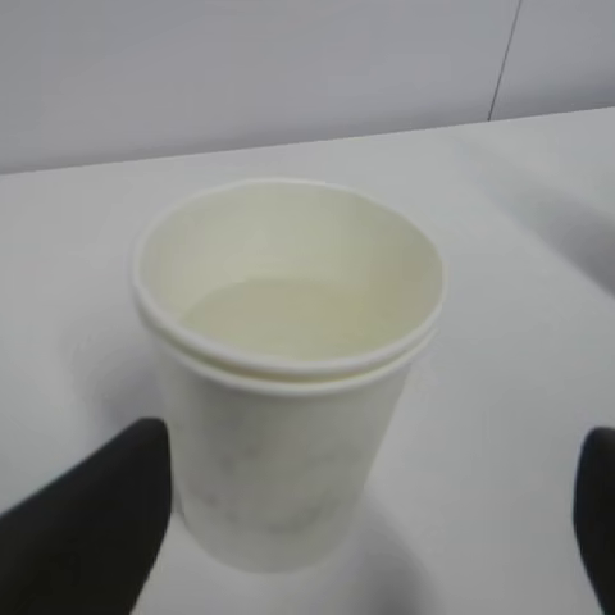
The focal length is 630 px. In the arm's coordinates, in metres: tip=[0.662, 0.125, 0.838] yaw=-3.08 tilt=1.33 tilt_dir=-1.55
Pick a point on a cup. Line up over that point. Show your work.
Cup: at (286, 386)
Going straight down, the gripper lands: below the picture
Offset right in the picture ≈ -0.020 m
Offset up in the picture ≈ 0.004 m
Picture right, in the arm's axes = (cos(yaw), sin(yaw)) = (cos(-3.08), sin(-3.08)) = (-0.998, -0.062)
Picture up, in the arm's axes = (-sin(yaw), cos(yaw)) = (0.062, -0.998)
Move = offset right × picture right + offset up × picture up = -0.020 × (-0.998, -0.062) + 0.004 × (0.062, -0.998) = (0.020, -0.003) m
Target = tip + move = (0.662, 0.125) + (0.020, -0.003) = (0.682, 0.122) m
Length of the move = √(0.020² + (-0.003)²) = 0.02022 m
Lined up before the move (within 0.02 m)? 0.02022 ≥ 0.02, so no
